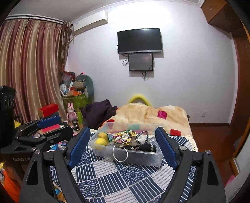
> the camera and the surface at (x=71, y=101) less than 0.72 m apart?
No
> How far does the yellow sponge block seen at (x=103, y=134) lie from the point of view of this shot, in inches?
About 14.2 in.
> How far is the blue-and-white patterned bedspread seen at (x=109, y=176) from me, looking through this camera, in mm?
The camera is 236 mm from the blue-and-white patterned bedspread seen at (x=109, y=176).
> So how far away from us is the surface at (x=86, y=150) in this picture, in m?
Roughly 0.362 m from the viewpoint.
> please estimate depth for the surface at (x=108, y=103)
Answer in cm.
Looks like 102.2 cm.
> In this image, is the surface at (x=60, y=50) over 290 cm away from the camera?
No
